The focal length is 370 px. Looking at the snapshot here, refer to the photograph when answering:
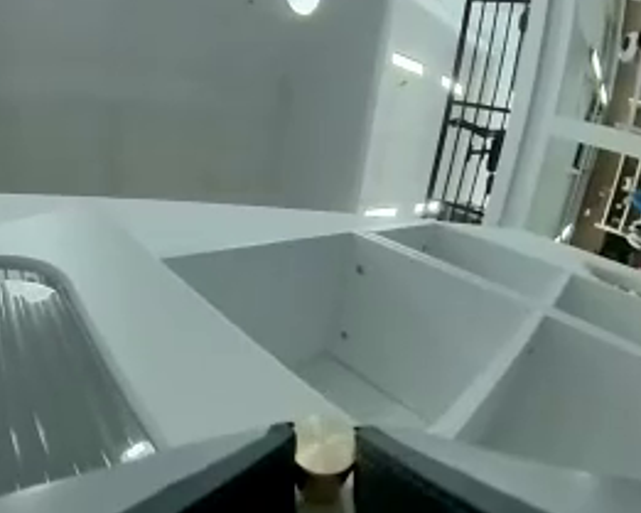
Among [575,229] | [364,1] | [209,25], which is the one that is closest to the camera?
[209,25]

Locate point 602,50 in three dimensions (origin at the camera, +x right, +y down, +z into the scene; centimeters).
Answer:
(398.3, -287.3, 403.1)

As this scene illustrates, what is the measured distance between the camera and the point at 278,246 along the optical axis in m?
0.513

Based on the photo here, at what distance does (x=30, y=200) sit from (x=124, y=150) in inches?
128.80

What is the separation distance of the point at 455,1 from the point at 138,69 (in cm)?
493.7

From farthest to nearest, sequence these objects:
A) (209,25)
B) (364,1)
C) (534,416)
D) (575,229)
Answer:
(575,229) > (364,1) > (209,25) > (534,416)

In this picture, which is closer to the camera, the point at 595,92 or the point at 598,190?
the point at 595,92

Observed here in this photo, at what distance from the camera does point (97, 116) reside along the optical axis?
12.638 feet

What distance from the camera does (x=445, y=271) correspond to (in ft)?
1.699

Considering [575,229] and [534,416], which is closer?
[534,416]

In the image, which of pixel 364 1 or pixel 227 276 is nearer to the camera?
pixel 227 276

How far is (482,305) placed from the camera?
19.04 inches

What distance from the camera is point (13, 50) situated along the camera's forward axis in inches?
115.64

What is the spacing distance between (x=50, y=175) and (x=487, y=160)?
567.8 cm

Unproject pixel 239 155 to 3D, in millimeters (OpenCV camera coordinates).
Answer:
(-1205, -1492, 5305)

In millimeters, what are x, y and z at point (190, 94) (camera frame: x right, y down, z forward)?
(-1722, -2134, 4489)

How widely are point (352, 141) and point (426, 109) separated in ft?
4.771

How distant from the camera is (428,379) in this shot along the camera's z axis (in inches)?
21.99

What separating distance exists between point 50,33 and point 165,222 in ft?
12.271

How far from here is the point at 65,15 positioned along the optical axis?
10.304ft

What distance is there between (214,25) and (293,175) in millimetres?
2619

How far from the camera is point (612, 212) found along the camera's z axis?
498.7 cm

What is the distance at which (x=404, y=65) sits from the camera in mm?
5391
